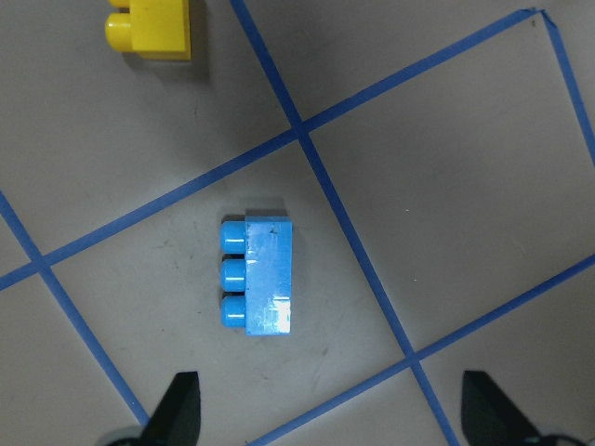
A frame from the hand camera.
Prompt: Suppose the image is a map with north at the bottom. Is the blue block @ <261, 274> north of the yellow block @ <153, 32>? Answer in JSON.
Response: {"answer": "yes"}

Prompt: A person stands opposite the camera, facing it. Is 'reach left from the yellow block @ <153, 32>' the right advice for getting the blue block @ <261, 274>? Answer in JSON.
Response: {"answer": "yes"}

Prompt: If someone said the blue block @ <261, 274> is to the right of the yellow block @ <153, 32> in this photo, would they be right? Answer in JSON.
Response: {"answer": "yes"}

